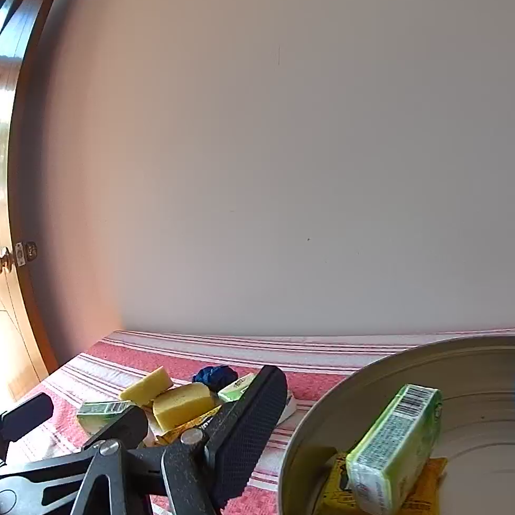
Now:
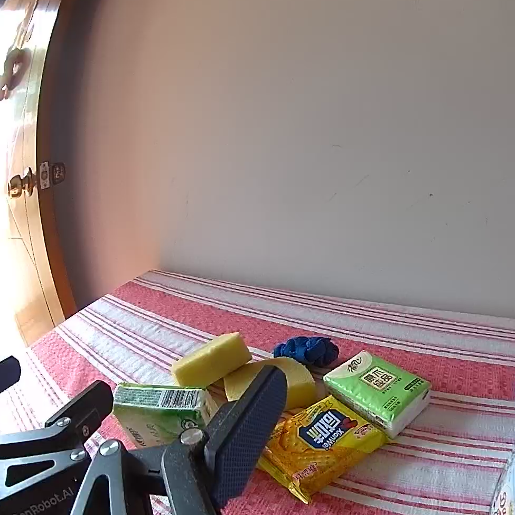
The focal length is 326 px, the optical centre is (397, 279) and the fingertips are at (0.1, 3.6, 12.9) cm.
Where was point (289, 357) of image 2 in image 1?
[200, 382]
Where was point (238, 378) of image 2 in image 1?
[162, 400]
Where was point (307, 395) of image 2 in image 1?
[204, 407]
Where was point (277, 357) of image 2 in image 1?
[192, 383]
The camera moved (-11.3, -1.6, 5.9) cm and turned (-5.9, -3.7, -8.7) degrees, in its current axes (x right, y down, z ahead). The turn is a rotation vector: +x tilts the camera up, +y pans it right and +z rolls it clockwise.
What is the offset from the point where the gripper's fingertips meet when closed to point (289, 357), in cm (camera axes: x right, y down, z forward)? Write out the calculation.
Match in image 1: (200, 382)
Lens distortion: too large to triangulate
Estimated depth ≈ 24.6 cm
Right of the camera ≈ -8.6 cm
Down from the camera ≈ 6.2 cm
Offset = (right, down, depth) − fingertips = (-8.6, 6.2, 24.6) − (0.1, 3.6, 12.9) = (-8.7, 2.6, 11.7) cm
Between the fingers? no
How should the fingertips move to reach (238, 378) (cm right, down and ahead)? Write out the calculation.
Match in image 1: (162, 400)
Lens distortion: too large to triangulate
Estimated depth ≈ 20.9 cm
Right of the camera ≈ -11.6 cm
Down from the camera ≈ 7.2 cm
Offset = (right, down, depth) − fingertips = (-11.6, 7.2, 20.9) − (0.1, 3.6, 12.9) = (-11.7, 3.6, 8.0) cm
Between the fingers? no
